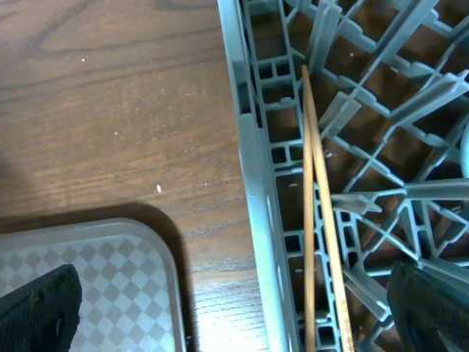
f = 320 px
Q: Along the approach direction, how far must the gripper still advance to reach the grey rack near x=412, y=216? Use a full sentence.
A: Along the tool axis, the grey rack near x=412, y=216 sits beyond the tool tip by 4.7 inches.
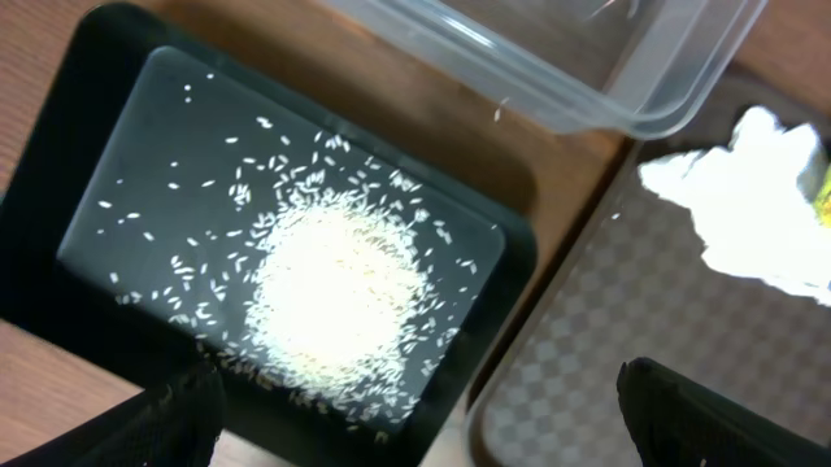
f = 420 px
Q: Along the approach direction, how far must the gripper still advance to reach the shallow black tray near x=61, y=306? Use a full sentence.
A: Along the tool axis, the shallow black tray near x=61, y=306 sits beyond the tool tip by 5.4 inches.
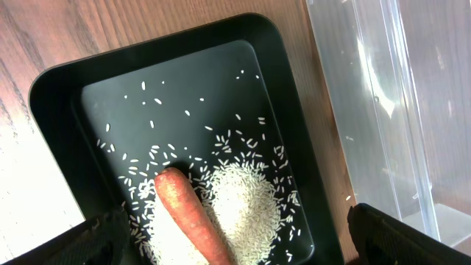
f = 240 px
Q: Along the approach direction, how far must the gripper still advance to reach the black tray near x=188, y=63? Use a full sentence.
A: Along the tool axis, the black tray near x=188, y=63 sits beyond the tool tip by 5.9 inches.
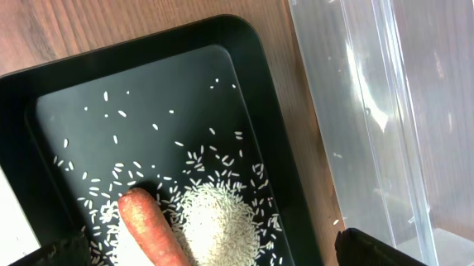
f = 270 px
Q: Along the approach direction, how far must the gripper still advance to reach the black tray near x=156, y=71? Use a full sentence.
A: Along the tool axis, the black tray near x=156, y=71 sits beyond the tool tip by 5.9 inches.
